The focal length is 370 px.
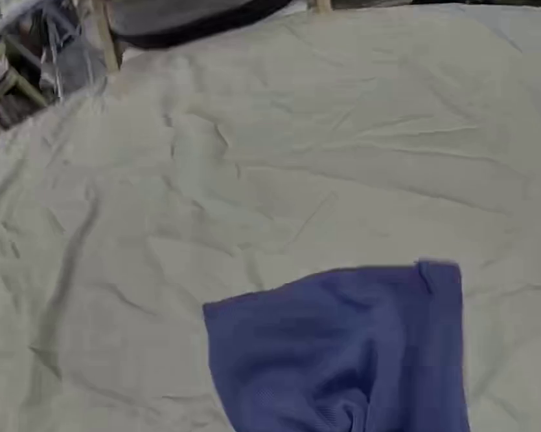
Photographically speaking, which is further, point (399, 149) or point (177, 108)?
point (177, 108)

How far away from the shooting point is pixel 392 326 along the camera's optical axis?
113 millimetres

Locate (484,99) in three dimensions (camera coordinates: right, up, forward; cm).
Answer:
(16.2, 10.0, 25.1)

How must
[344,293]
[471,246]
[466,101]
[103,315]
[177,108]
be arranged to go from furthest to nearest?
[177,108]
[466,101]
[103,315]
[471,246]
[344,293]

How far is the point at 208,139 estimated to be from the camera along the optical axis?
0.298 metres

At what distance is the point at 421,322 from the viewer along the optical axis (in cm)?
11.4

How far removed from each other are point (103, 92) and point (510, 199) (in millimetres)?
551

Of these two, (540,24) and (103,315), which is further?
(540,24)

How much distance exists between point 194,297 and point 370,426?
0.118 m

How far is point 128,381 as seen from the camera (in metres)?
0.164

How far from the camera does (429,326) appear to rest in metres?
0.114

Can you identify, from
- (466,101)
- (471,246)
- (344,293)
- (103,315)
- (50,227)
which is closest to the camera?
(344,293)

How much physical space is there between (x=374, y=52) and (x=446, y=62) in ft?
0.256

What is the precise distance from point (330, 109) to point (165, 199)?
0.140 meters

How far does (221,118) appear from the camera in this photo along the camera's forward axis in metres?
0.320

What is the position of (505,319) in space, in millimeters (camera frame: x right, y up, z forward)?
(99, -42, 130)

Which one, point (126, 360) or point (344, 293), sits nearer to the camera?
point (344, 293)

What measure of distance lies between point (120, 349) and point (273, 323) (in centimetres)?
10.3

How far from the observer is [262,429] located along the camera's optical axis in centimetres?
10.5

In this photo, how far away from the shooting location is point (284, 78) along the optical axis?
0.349 meters

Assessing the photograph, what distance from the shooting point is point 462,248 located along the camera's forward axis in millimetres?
161

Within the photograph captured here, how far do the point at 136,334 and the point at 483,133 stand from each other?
0.813ft

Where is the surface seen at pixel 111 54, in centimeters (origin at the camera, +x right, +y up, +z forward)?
(-40.4, 40.6, 83.4)
